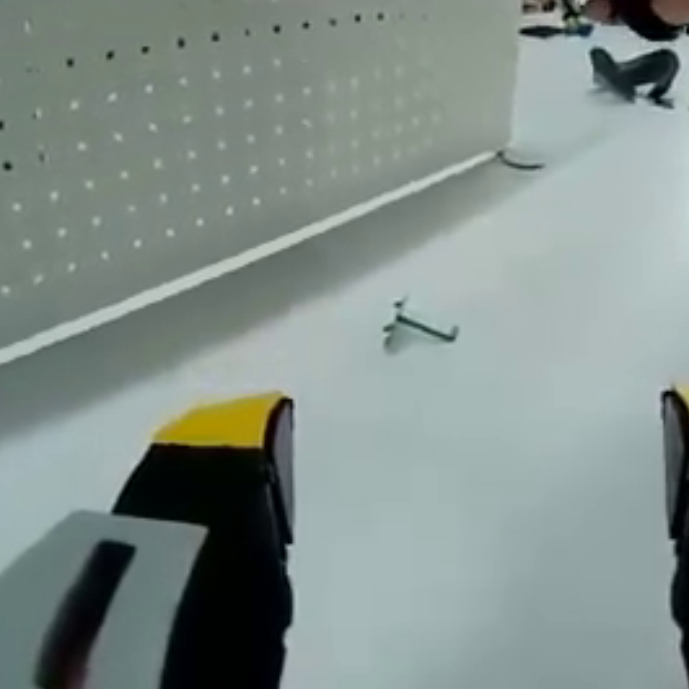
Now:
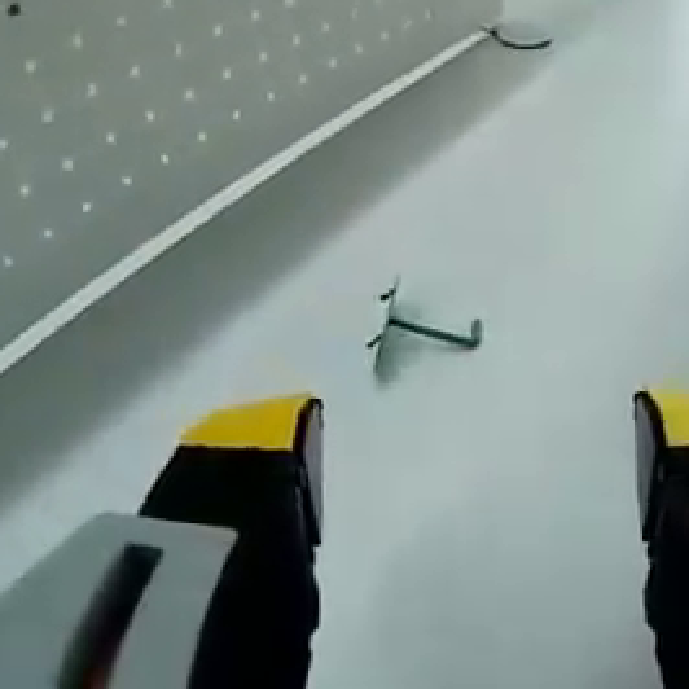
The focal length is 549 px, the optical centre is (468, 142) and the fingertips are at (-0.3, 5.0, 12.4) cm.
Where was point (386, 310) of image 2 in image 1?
[396, 312]
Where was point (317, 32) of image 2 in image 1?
[361, 132]
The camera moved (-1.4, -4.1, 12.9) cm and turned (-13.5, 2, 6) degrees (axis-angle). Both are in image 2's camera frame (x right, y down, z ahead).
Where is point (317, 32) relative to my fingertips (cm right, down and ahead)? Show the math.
Same point in image 1: (361, 132)
Lens distortion: too large to triangulate
Estimated depth: about 32.7 cm
Right of the camera: about -9.4 cm
Down from the camera: about -6.8 cm
From the fingertips = (right, down, depth) - fingertips = (-9.4, -6.8, 32.7) - (-0.3, 5.0, 12.4) = (-9.1, -11.8, 20.3) cm
Between the fingers? no
